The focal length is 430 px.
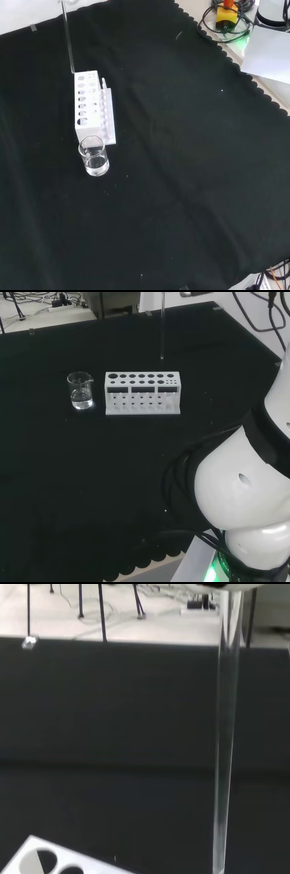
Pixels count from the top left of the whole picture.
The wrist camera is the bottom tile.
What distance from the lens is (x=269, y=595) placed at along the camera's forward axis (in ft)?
7.032

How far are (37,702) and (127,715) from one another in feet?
0.475

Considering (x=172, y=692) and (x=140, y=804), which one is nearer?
(x=140, y=804)

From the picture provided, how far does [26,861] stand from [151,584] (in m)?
2.792

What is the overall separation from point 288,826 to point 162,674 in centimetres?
35.5

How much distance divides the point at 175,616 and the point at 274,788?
2180mm

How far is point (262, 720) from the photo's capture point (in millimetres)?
645

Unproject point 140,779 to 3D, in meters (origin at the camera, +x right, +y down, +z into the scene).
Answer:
(-0.006, 0.066, 0.556)

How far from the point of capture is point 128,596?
2799 mm

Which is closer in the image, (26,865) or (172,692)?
(26,865)

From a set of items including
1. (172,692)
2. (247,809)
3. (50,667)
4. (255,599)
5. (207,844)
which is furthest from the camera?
(255,599)

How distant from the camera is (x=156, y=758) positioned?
1.920 feet

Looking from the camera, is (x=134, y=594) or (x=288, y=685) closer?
(x=288, y=685)

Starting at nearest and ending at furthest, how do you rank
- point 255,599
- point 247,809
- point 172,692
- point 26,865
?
point 26,865 → point 247,809 → point 172,692 → point 255,599

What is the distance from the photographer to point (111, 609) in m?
2.654

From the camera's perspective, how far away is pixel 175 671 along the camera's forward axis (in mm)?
755

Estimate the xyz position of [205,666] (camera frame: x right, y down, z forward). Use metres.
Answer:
(0.109, -0.113, 0.766)

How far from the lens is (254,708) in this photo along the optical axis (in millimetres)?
669

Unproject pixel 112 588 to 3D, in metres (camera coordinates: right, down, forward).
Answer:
(-0.214, -0.937, 2.898)

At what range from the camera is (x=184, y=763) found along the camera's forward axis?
0.577 metres

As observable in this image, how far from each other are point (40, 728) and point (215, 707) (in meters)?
0.266

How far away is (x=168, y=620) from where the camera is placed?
254.6 centimetres

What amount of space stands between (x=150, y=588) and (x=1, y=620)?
98.0 centimetres
